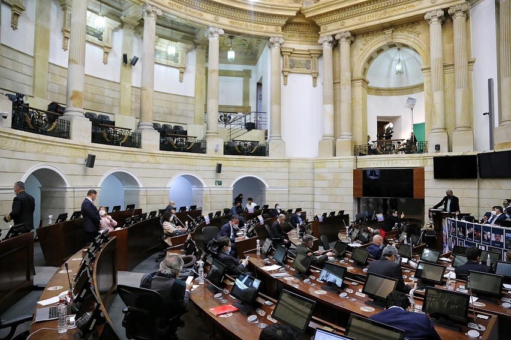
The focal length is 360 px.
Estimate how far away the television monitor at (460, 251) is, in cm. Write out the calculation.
Endpoints: (452, 254), (468, 247)
Real span: about 41.0 cm
Apparent span = sqrt((468 - 452)^2 + (254 - 247)^2) = 17 px
Distance = focal length * real span / apparent span = 360 * 41.0 / 17 = 868.2 cm
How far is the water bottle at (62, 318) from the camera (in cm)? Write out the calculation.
Endpoints: (62, 299), (62, 333)
Real span: about 35.4 cm
Apparent span = 333 - 299 = 34 px
Distance = focal length * real span / apparent span = 360 * 35.4 / 34 = 374.8 cm
